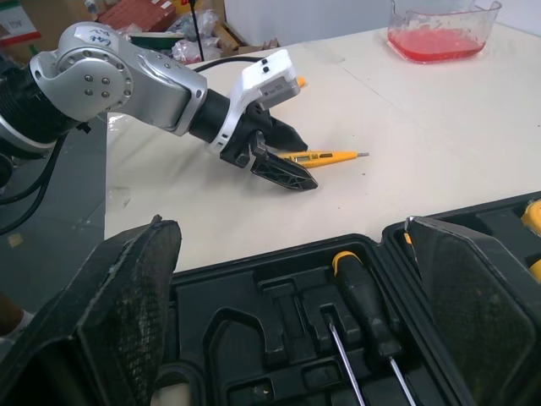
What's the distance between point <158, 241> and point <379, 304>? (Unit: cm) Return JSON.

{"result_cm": 18.9}

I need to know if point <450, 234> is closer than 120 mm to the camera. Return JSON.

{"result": true}

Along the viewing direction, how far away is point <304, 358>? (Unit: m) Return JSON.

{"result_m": 0.216}

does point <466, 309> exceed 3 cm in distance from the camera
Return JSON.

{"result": true}

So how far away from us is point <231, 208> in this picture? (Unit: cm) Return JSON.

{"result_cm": 33.8}

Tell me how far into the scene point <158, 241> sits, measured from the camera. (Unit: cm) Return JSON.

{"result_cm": 8.1}

